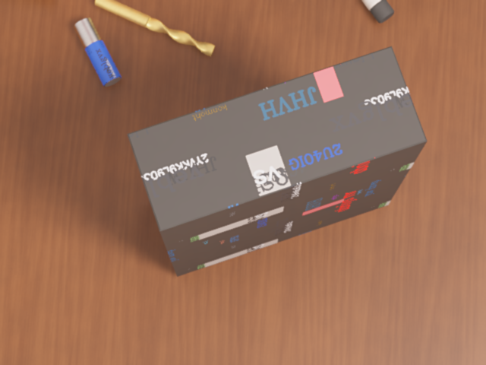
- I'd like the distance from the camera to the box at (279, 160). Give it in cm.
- ~78.3 cm
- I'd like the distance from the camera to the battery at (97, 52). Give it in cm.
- ~100.3 cm
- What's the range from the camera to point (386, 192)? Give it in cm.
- ~92.9 cm
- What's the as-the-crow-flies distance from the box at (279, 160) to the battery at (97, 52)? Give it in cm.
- ~26.6 cm
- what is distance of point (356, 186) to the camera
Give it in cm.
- ~86.2 cm
